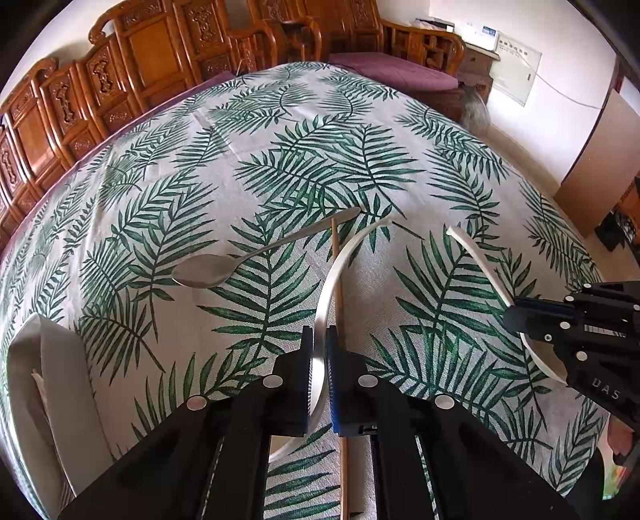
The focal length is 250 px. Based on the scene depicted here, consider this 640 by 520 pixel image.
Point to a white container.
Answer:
(43, 379)

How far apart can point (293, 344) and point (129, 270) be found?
159mm

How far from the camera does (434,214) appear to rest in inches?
7.23

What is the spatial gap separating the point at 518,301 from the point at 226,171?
275 mm

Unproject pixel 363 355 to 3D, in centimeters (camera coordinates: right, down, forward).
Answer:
(2.5, 4.8, 13.5)

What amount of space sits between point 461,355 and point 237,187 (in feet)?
0.725

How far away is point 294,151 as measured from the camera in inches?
8.97

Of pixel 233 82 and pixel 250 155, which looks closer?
pixel 250 155

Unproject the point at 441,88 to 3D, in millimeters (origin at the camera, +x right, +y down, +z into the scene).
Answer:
(471, -710, 663)

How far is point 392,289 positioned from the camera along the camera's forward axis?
0.153m

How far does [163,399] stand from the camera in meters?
0.121

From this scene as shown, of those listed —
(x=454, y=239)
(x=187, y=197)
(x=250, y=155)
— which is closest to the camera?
(x=454, y=239)

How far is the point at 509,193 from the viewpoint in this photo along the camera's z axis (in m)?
0.199

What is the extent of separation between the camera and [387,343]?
0.137 meters

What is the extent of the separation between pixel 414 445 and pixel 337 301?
10.6cm

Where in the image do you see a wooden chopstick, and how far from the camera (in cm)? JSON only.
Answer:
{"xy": [335, 256], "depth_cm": 16.7}

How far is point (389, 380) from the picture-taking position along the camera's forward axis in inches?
5.00

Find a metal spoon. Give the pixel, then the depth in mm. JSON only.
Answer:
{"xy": [204, 271], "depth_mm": 163}

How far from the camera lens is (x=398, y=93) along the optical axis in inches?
12.40

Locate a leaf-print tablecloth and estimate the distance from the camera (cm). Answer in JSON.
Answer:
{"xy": [279, 132], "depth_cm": 25.0}

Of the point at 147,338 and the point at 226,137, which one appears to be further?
the point at 226,137
